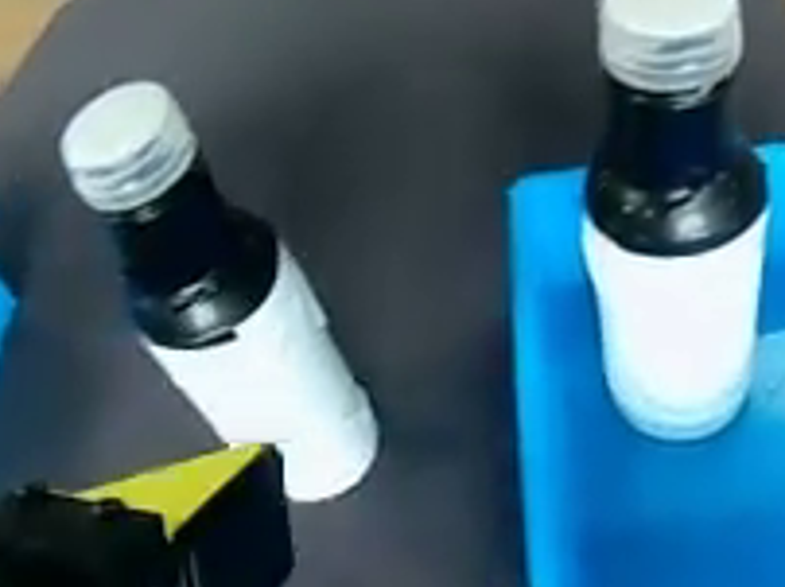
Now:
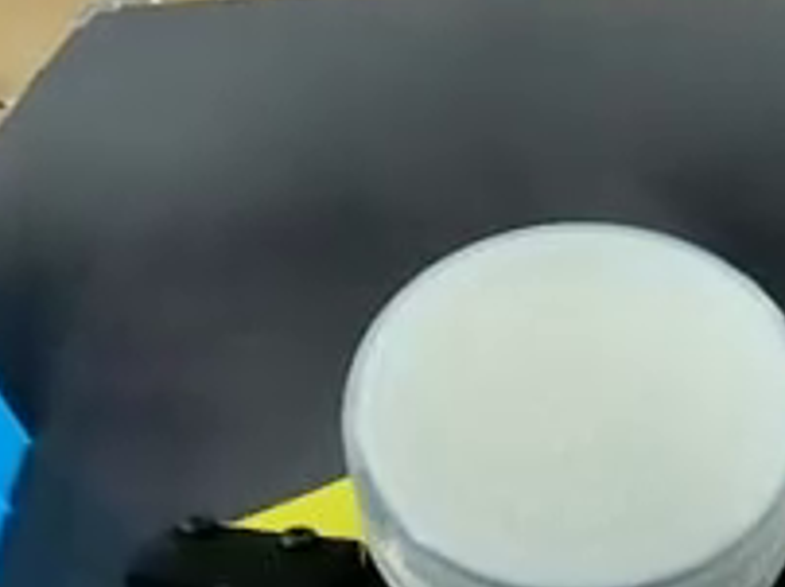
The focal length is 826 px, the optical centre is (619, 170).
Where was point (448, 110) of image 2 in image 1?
[338, 32]
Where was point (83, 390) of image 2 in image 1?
[53, 272]
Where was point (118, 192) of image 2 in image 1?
hidden
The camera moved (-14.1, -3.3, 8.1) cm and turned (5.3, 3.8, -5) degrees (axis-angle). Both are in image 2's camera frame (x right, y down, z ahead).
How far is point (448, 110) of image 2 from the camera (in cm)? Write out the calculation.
In image 1: (338, 32)
Lens distortion: too large to triangulate
Estimated depth ≈ 51.5 cm
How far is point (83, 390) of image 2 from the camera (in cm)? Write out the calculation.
In image 1: (53, 272)
Lens distortion: too large to triangulate
Estimated depth ≈ 31.8 cm
